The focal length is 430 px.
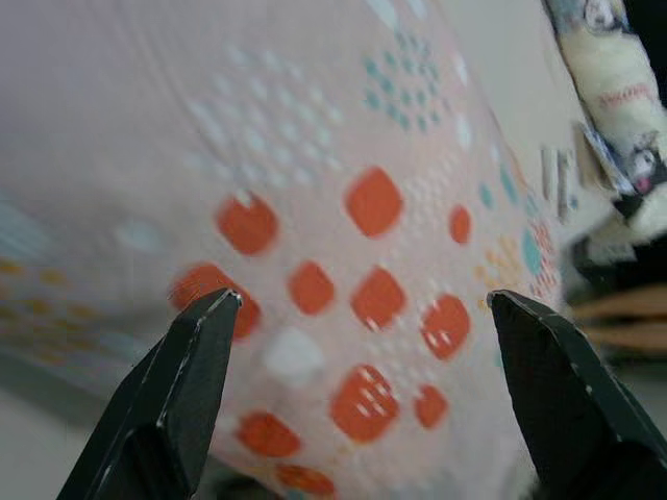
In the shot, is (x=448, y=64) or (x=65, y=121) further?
(x=448, y=64)

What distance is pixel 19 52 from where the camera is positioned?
0.375ft

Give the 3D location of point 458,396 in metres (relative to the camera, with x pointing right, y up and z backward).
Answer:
(0.068, -0.083, -0.236)

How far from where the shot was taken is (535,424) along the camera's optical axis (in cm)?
8.7

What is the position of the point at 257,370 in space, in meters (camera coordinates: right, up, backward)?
(-0.032, -0.050, -0.175)

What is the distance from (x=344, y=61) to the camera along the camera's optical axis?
16.6 cm

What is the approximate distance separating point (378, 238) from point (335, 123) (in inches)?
2.09

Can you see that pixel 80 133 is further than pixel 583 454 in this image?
Yes

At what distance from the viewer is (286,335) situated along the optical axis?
0.175 m

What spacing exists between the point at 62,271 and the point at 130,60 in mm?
74

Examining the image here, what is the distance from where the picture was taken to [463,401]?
9.46 inches

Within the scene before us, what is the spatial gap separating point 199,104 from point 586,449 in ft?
0.450

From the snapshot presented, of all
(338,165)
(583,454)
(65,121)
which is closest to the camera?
(583,454)

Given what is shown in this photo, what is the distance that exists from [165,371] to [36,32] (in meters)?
0.103

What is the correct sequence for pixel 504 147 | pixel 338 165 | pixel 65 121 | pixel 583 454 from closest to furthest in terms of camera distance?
pixel 583 454
pixel 65 121
pixel 338 165
pixel 504 147

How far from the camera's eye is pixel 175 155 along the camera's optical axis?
13.9 cm

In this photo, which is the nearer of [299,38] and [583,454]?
[583,454]

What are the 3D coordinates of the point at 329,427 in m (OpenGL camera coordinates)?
(-0.003, -0.082, -0.195)

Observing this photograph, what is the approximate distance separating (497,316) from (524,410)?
1.04 inches

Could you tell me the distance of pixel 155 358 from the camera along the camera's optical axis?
0.078 m

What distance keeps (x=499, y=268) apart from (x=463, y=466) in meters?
0.121

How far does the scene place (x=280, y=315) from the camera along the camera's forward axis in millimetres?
172

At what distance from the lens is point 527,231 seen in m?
0.278
